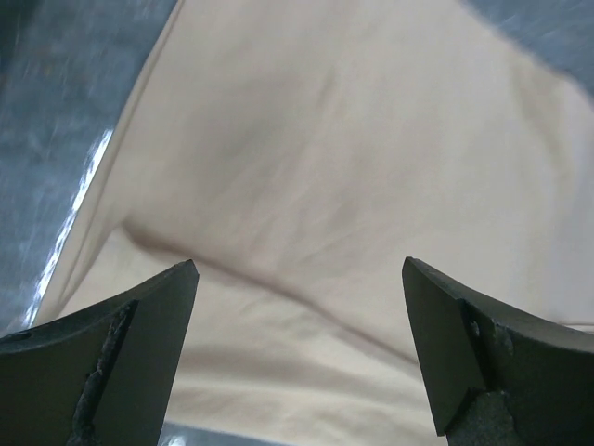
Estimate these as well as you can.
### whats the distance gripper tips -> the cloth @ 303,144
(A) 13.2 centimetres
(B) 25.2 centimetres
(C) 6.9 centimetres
A

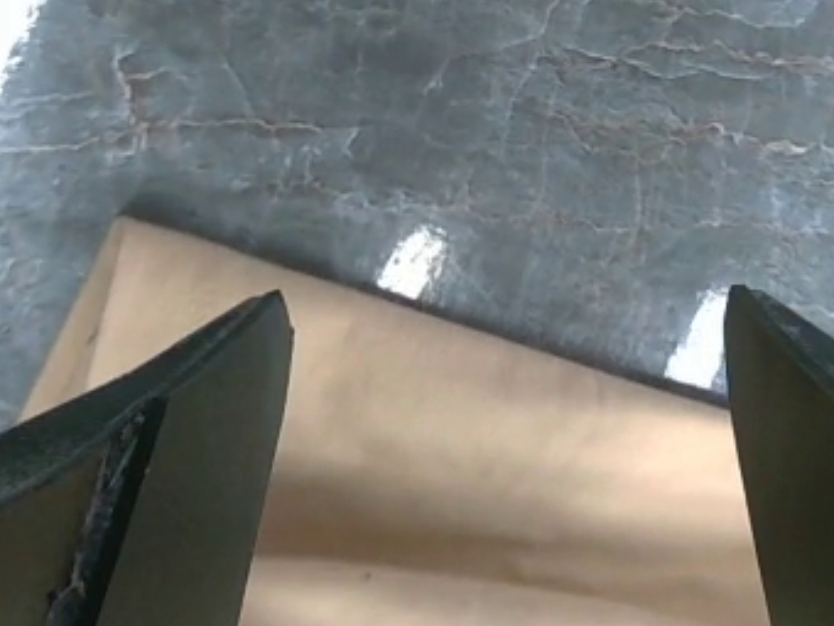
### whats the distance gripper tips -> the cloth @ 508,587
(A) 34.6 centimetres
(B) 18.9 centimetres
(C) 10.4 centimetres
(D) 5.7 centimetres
C

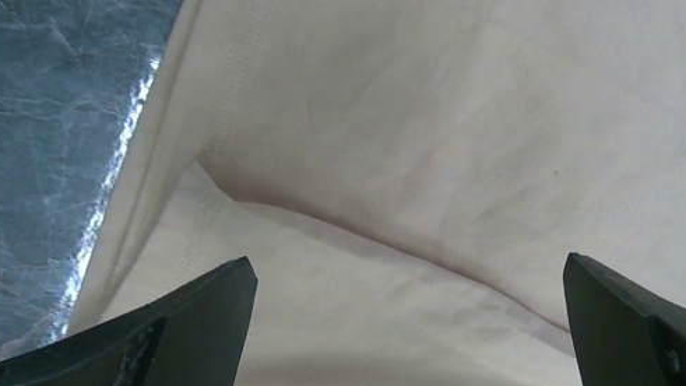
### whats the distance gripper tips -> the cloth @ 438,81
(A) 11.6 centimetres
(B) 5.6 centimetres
A

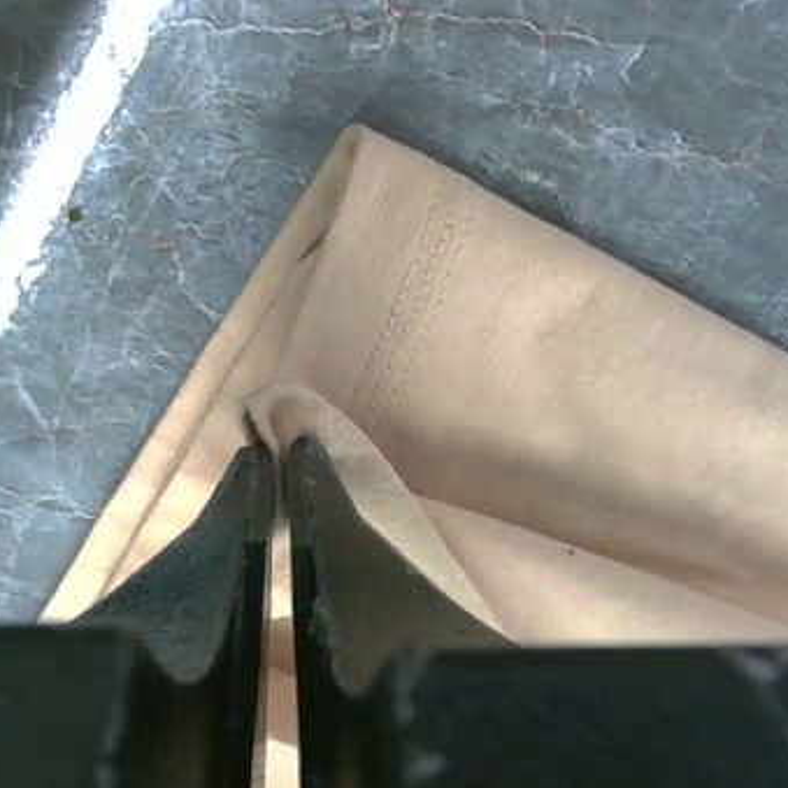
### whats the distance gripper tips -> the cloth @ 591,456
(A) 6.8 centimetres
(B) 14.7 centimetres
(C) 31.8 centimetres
A

